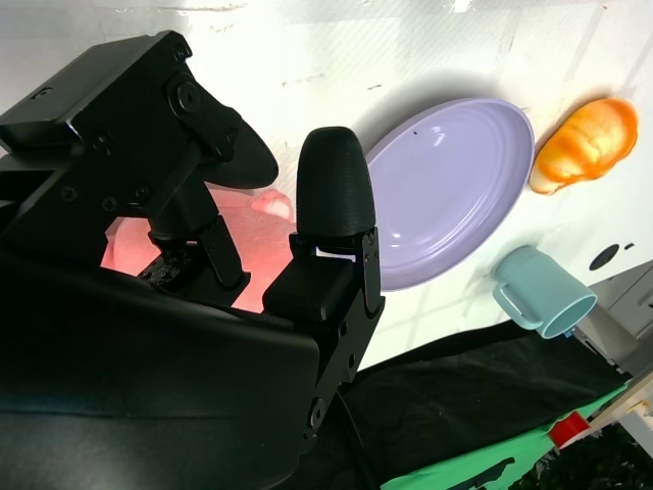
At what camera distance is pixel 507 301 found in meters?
0.48

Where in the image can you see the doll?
[256,246]

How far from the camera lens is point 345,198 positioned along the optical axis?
0.400 feet

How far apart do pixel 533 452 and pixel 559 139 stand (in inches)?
39.64

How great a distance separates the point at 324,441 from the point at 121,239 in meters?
0.70

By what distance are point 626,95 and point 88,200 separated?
49.1 cm

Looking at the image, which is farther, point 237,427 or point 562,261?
point 562,261

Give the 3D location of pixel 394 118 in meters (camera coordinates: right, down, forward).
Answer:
(0.048, -0.095, 0.296)

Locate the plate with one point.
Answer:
[449,195]

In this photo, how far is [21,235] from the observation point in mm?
59

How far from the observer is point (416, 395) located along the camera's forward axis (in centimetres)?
85.4

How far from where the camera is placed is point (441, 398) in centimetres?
86.2

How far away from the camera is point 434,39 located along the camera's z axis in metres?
0.27

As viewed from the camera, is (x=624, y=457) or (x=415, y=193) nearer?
(x=415, y=193)

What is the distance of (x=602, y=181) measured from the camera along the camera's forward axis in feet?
1.60

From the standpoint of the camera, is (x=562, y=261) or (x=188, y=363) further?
(x=562, y=261)

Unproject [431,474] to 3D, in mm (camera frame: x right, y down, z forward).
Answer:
(203, 452, 798)

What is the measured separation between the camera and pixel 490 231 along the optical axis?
0.41m

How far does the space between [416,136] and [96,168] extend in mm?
272
